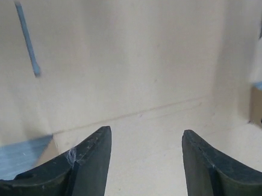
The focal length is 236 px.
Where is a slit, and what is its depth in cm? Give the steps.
Pixel: (27, 37)
Opposite edges: (17, 1), (38, 77)
Apparent span = √((38 - 17)² + (77 - 1)²) = 79 px
Actual span ≈ 6.2 cm
Depth = focal length × actual span / apparent span = 236 × 6.2 / 79 = 18.5 cm
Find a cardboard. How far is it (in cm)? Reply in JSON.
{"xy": [136, 66], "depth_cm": 24.0}
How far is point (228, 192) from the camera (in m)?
0.063
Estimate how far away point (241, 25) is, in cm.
27.1
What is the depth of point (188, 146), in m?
0.125
